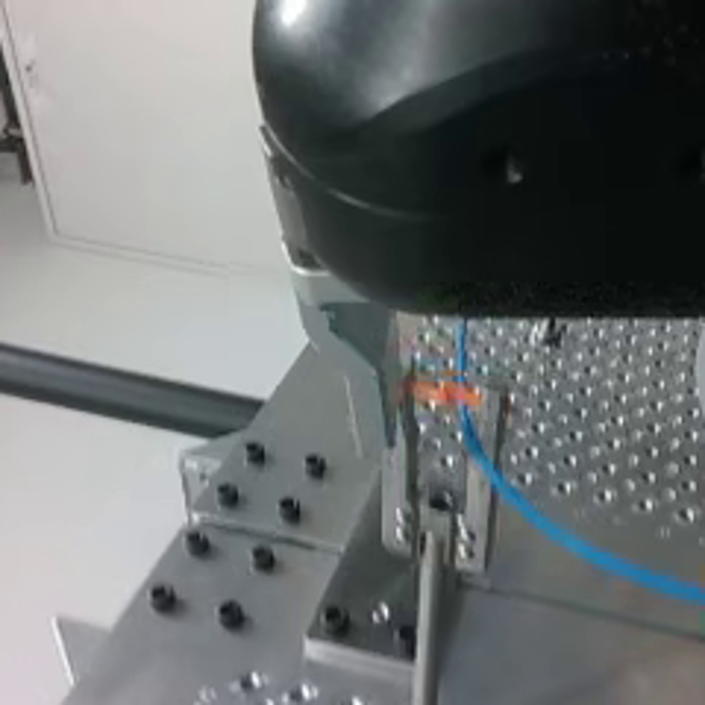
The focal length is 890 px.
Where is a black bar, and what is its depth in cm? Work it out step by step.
Position in the image: (45, 383)
Endpoints: (47, 404), (58, 355)
Span in the image = √((58 − 47)² + (404 − 355)²) = 50 px
Real span ≈ 2.9 cm
Distance from the camera = focal length × real span ÷ span in the image = 890 × 2.9 ÷ 50 = 51.6 cm
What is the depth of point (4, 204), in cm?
202.5
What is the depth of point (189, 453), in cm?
46.1
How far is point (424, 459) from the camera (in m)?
0.445
